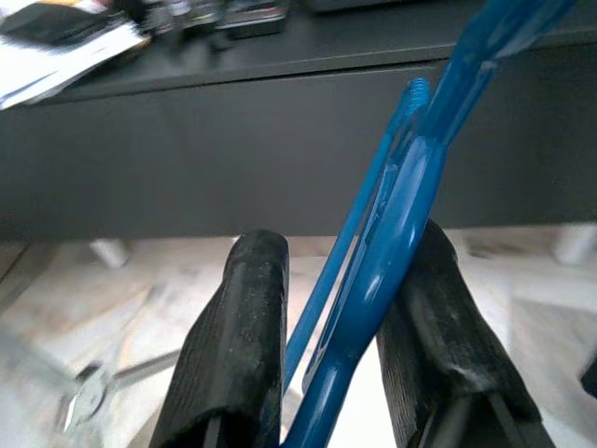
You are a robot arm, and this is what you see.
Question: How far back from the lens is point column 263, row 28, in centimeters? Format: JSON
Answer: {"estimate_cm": 55.5}

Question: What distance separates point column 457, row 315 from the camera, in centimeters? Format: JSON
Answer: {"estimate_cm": 6.0}

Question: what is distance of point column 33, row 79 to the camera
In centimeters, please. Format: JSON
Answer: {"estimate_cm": 53.4}

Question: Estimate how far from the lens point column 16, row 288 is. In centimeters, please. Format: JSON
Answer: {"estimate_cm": 107.1}

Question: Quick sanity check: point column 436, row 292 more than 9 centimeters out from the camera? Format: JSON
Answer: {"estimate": false}

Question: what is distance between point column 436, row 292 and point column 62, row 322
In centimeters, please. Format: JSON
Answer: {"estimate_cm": 112.1}

